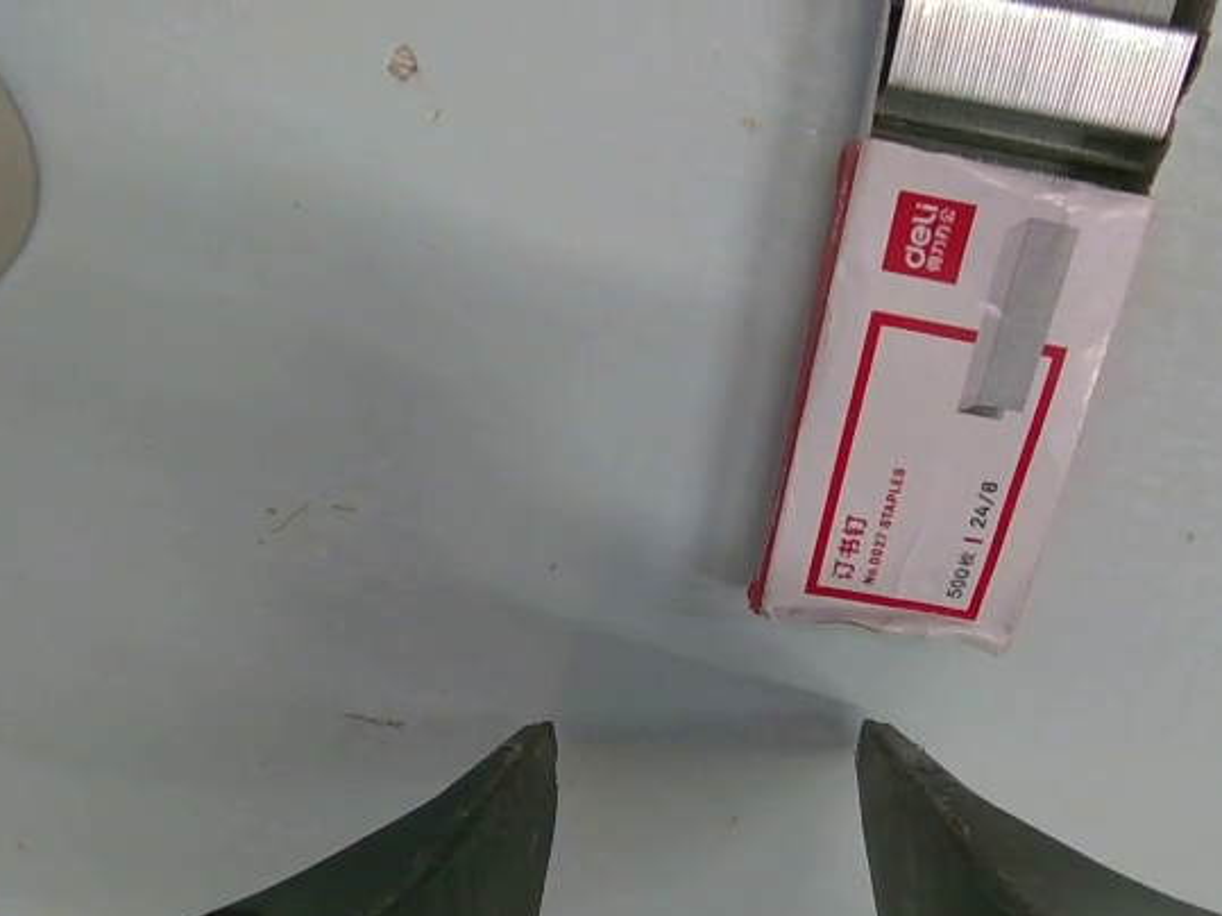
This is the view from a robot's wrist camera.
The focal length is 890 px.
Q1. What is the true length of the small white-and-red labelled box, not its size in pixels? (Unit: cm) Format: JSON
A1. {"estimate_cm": 6.4}

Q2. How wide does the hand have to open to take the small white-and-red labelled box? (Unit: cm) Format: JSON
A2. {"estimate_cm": 3.8}

